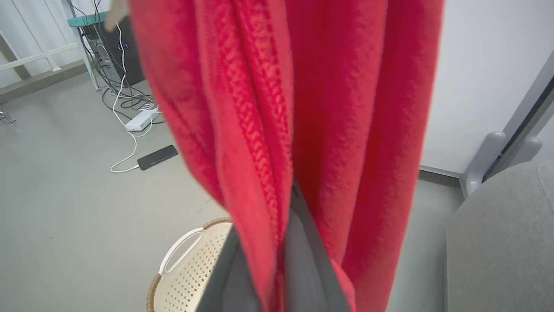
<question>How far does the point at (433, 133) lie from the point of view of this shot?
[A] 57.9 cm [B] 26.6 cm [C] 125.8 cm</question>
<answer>A</answer>
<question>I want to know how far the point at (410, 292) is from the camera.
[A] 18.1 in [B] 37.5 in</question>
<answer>A</answer>
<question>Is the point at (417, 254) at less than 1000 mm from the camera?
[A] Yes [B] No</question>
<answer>A</answer>
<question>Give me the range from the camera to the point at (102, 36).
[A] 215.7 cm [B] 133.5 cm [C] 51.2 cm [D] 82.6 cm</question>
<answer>B</answer>
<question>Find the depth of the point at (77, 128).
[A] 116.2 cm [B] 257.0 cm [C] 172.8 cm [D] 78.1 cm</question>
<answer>A</answer>
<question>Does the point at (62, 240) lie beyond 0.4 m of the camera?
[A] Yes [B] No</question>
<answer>A</answer>
